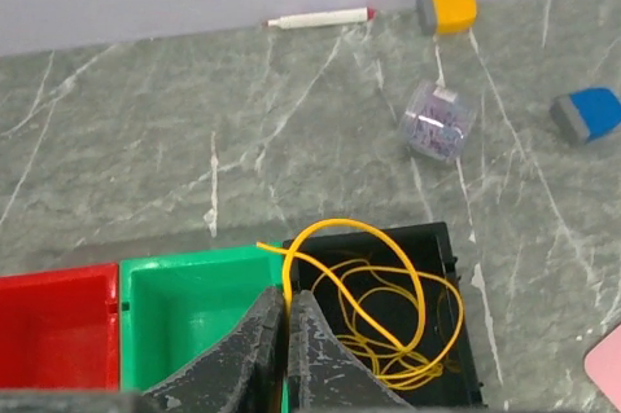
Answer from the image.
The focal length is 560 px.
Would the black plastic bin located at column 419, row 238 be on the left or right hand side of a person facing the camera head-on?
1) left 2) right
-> 1) left
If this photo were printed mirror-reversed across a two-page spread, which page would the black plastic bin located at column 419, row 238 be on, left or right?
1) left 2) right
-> 1) left
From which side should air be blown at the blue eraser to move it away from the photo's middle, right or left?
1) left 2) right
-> 1) left
